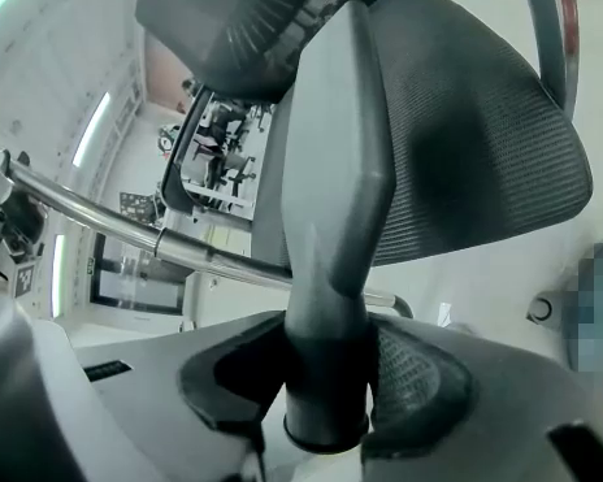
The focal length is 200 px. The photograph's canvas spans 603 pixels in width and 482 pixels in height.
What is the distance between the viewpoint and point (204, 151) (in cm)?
200.9

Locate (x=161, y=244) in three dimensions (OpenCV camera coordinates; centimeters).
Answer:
(-16.2, 0.8, 21.0)

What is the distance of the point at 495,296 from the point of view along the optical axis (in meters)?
0.401

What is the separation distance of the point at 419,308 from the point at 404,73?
2.274ft

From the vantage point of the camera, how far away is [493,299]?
40.5 centimetres

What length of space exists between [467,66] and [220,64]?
50.7cm

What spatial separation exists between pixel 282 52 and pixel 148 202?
5.873ft

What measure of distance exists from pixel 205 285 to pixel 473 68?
4.614m

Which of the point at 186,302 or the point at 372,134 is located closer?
the point at 372,134

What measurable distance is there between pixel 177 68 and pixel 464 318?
5.311m

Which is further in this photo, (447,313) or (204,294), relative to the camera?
(204,294)

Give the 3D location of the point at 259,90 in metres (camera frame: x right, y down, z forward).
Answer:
(-0.121, -0.384, 0.424)

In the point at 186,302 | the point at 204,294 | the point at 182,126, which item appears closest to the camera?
the point at 182,126

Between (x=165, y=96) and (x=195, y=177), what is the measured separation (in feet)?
12.017

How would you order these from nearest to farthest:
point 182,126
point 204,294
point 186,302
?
point 182,126
point 204,294
point 186,302

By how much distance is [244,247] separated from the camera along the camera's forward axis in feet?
6.809

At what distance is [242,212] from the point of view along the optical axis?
2397mm

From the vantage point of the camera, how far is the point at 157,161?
4.341 metres

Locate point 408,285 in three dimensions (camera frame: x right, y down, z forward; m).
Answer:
(0.388, 0.171, 0.658)

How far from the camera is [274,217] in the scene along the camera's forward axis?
0.359 m

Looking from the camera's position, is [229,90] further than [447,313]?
No

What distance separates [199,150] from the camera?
6.304 feet

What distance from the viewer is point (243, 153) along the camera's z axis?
3.308 meters
